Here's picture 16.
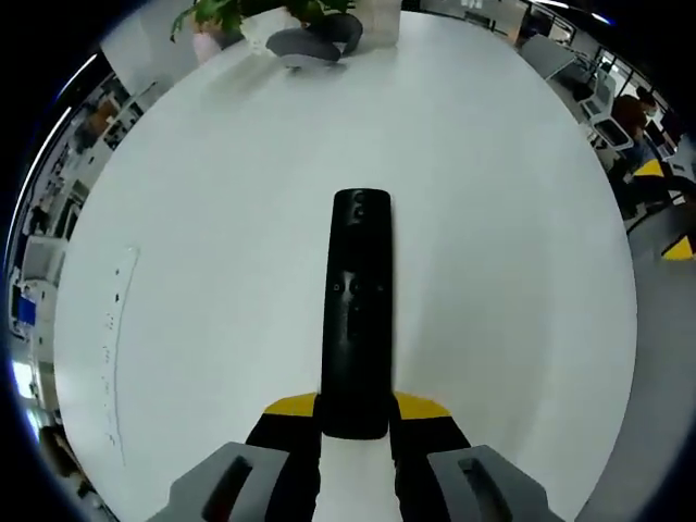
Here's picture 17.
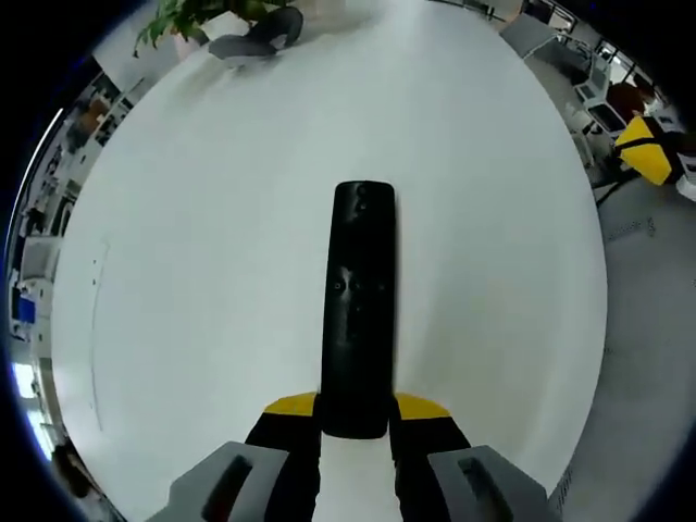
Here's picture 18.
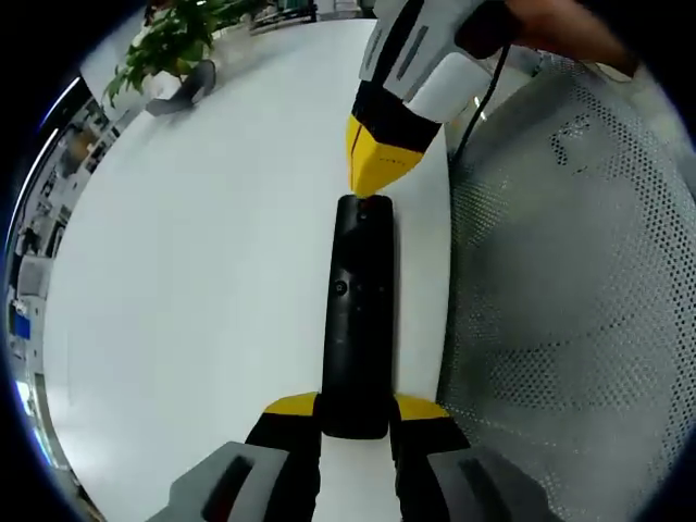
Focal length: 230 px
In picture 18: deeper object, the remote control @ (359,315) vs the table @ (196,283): The table.
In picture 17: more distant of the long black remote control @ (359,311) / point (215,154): Point (215,154).
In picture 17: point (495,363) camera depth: 12.4 centimeters.
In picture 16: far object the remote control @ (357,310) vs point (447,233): Point (447,233).
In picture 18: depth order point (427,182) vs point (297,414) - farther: Point (427,182).
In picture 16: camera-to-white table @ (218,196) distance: 17.1 centimeters.
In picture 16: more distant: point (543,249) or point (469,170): Point (469,170).
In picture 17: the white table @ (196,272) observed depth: 14.7 centimeters.
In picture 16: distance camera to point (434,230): 15.0 centimeters.
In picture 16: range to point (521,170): 16.4 centimeters.
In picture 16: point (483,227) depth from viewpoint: 14.9 centimeters.
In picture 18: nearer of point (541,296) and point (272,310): Point (541,296).
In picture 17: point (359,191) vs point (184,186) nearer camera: Point (359,191).
